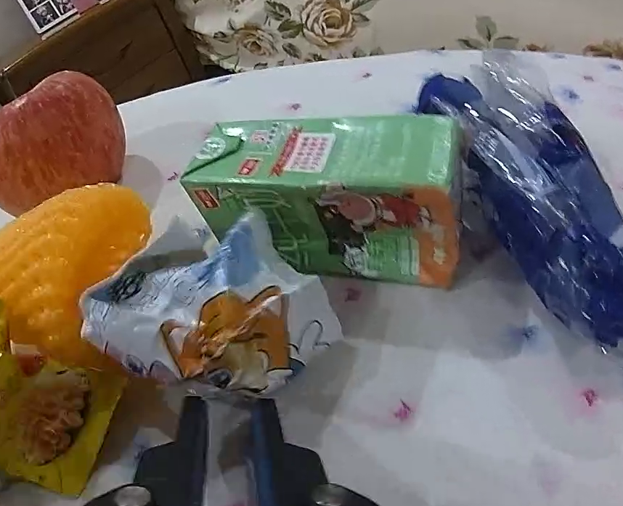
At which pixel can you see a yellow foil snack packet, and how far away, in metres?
[11, 406], 0.103 metres

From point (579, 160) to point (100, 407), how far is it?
0.162m

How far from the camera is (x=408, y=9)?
2.490 feet

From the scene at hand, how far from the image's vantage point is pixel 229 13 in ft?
3.440

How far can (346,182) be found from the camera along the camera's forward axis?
0.122 m

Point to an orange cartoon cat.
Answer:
[214, 326]

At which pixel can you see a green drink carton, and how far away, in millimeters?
[330,204], 130 millimeters

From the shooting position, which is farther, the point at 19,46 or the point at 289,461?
the point at 19,46

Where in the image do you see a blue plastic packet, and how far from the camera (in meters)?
[555, 218], 0.105 meters

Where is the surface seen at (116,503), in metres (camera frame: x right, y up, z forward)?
(-0.035, -0.046, 0.068)

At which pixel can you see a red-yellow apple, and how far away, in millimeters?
(47, 140), 184 millimeters

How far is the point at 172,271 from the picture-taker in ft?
0.410

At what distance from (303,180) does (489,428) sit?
0.085m

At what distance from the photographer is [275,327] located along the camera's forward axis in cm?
11.7

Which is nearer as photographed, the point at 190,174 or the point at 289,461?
the point at 289,461

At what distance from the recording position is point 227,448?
0.118 m

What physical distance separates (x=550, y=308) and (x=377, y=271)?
58 millimetres

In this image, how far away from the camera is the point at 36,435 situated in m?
0.108

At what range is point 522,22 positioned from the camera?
24.42 inches

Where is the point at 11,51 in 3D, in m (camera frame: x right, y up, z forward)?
(-0.909, 0.683, 1.088)

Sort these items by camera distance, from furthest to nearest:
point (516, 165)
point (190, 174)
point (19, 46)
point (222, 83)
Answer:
1. point (19, 46)
2. point (222, 83)
3. point (190, 174)
4. point (516, 165)

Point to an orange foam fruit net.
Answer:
(61, 245)

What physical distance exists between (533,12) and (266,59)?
0.685 m
